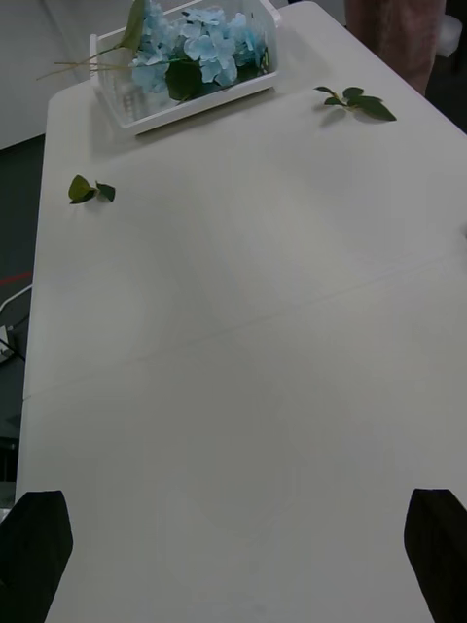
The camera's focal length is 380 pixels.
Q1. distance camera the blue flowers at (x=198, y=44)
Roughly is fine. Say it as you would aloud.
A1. sixty-nine centimetres

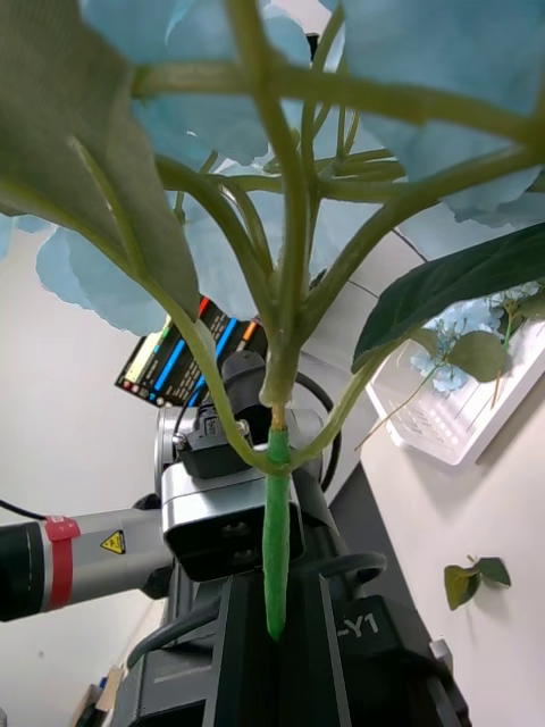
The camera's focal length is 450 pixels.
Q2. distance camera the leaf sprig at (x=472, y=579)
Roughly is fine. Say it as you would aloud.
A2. fifty-six centimetres

